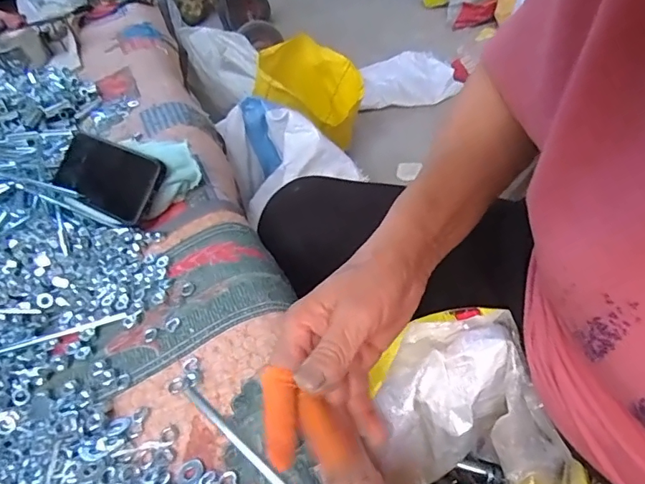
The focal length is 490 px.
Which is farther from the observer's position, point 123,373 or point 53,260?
point 53,260

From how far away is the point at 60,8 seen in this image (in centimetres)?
221.8

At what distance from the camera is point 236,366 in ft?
1.20

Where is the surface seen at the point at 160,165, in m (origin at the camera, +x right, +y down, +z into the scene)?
(-0.168, -0.079, 0.516)

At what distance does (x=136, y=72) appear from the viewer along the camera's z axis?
0.89m

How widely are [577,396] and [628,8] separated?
0.24m

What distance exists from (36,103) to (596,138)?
2.726 feet

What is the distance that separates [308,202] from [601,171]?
365 millimetres

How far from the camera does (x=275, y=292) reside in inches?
16.83

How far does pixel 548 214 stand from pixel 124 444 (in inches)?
12.59

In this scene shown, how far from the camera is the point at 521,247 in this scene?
500mm

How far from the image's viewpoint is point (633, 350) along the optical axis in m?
0.25

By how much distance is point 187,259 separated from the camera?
1.539 feet

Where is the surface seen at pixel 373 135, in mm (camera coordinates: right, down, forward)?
(158, -323, 1482)

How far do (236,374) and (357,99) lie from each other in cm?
96.5

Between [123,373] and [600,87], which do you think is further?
[123,373]

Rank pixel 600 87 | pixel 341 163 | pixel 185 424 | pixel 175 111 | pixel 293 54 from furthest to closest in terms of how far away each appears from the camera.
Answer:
1. pixel 293 54
2. pixel 341 163
3. pixel 175 111
4. pixel 185 424
5. pixel 600 87

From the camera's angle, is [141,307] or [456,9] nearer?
[141,307]

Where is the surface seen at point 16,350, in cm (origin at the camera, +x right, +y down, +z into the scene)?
(-26.3, 9.4, 43.0)

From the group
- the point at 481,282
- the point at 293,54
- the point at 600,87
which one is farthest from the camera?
the point at 293,54

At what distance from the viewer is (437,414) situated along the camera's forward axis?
40.9 centimetres

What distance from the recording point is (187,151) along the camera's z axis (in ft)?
1.75

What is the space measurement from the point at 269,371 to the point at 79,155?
1.365 ft
